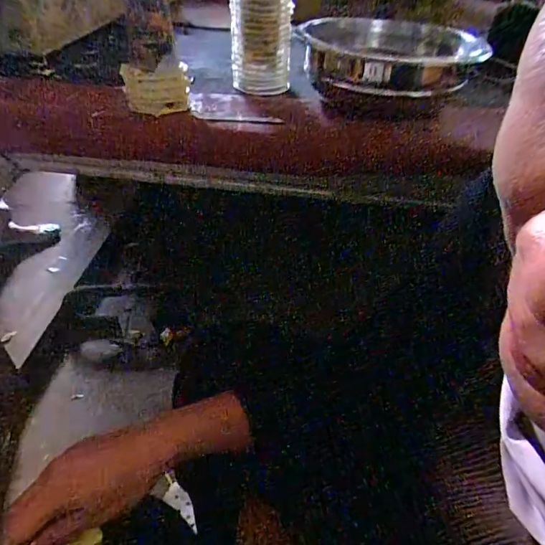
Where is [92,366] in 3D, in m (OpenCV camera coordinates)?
(-0.437, 0.230, 1.007)

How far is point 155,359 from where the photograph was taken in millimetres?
1033

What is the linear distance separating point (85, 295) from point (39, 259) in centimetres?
36.2

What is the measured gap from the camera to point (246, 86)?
21.42 inches

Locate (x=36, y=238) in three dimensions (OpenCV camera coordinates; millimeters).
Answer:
(-758, -109, 1327)

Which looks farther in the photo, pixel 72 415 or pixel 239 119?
pixel 72 415

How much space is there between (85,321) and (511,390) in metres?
1.057

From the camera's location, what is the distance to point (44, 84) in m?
0.554

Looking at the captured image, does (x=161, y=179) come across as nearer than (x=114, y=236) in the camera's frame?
Yes

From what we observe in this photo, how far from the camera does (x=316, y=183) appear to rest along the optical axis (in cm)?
52.4

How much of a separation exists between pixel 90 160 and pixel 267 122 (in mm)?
236

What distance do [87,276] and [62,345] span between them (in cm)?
18.3

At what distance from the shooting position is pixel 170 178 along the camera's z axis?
1.754 ft

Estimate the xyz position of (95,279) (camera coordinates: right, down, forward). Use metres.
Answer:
(-0.447, 0.017, 1.046)

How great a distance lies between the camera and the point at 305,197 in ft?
1.762

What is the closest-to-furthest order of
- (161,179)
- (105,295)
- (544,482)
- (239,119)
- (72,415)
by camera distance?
1. (544,482)
2. (239,119)
3. (161,179)
4. (72,415)
5. (105,295)

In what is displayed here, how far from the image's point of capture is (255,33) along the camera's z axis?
0.506 m

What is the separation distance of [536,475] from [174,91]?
0.480 meters

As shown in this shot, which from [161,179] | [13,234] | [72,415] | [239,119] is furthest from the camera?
[13,234]

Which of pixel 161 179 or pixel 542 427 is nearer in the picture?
pixel 542 427

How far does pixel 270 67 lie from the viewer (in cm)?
53.2

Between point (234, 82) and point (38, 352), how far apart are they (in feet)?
2.711

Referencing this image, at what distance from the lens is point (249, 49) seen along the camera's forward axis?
20.46 inches
